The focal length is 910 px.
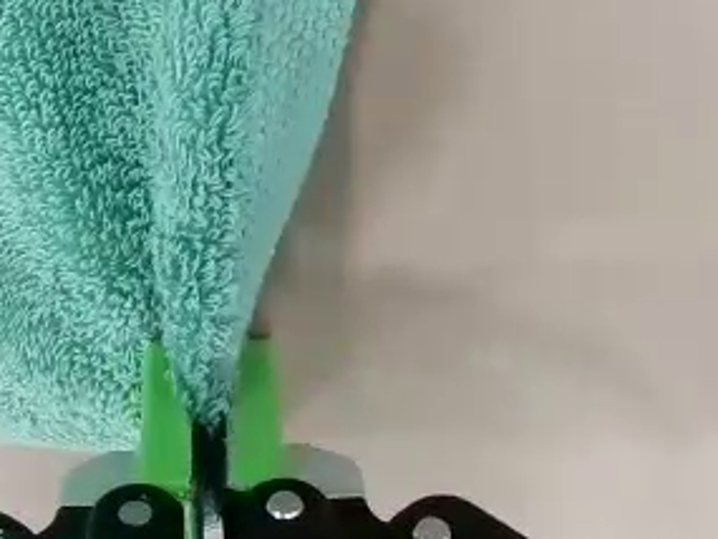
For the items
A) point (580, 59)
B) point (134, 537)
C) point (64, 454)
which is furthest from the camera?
point (64, 454)

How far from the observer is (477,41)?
129 millimetres

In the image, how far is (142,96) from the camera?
0.128m

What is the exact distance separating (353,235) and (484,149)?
0.97 inches

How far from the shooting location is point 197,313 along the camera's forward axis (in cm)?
14.0

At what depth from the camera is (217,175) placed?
0.432 ft

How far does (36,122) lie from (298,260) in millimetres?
47

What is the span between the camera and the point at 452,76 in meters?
0.132

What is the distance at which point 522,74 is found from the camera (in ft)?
0.432

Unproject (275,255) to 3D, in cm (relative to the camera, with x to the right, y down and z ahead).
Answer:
(-1.3, -0.2, 14.6)

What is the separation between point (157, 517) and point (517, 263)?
0.236ft

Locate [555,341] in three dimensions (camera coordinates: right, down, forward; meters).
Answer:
(0.034, 0.013, 0.155)

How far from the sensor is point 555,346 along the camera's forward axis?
0.510ft

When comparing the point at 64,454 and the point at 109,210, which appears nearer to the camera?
the point at 109,210

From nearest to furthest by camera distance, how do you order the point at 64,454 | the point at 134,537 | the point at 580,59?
the point at 134,537 < the point at 580,59 < the point at 64,454

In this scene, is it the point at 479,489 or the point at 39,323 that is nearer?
the point at 39,323

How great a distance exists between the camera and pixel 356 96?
0.133m

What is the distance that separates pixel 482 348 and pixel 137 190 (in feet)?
0.208

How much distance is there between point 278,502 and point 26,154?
2.66 inches

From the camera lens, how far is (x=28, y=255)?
14.3cm

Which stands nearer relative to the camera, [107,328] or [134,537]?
[134,537]

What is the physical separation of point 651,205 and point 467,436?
0.175ft

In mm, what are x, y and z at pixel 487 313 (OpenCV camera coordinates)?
(22, 8, 152)
